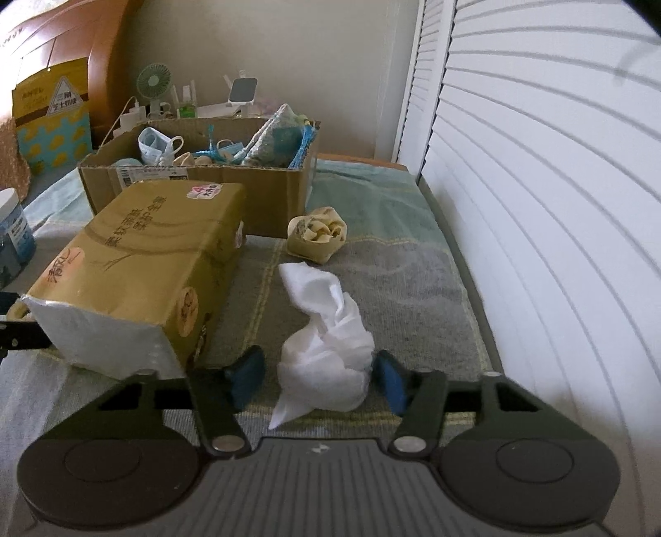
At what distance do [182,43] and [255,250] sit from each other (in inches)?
36.83

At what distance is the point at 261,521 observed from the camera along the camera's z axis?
0.036m

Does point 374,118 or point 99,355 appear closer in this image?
point 99,355

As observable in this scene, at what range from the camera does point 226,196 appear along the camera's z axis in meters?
0.183

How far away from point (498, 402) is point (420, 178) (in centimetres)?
43.6

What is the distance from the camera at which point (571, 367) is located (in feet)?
0.377

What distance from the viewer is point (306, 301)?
0.137 m

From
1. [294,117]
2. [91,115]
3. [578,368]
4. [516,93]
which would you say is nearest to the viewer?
[578,368]

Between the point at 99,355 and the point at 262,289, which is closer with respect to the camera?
the point at 99,355

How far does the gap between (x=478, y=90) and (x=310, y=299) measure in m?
0.281

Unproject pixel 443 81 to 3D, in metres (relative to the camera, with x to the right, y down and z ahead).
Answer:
(0.171, -0.281, 0.339)

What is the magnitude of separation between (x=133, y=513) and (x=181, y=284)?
0.104 m

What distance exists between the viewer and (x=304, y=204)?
26.6 centimetres

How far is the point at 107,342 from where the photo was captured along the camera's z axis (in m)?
0.116

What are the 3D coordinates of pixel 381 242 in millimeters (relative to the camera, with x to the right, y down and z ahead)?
(50, -34, 250)

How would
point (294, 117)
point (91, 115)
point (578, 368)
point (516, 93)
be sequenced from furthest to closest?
point (91, 115) > point (294, 117) > point (516, 93) > point (578, 368)

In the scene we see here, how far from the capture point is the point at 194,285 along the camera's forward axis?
0.136 meters

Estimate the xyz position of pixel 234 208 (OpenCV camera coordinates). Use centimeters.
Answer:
(-5.5, -4.8, 18.7)

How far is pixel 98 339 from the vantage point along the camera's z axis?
116 mm

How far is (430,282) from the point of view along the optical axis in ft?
0.706

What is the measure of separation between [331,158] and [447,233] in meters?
0.197

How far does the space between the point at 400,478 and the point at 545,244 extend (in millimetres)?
172

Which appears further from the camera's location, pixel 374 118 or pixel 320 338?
pixel 374 118
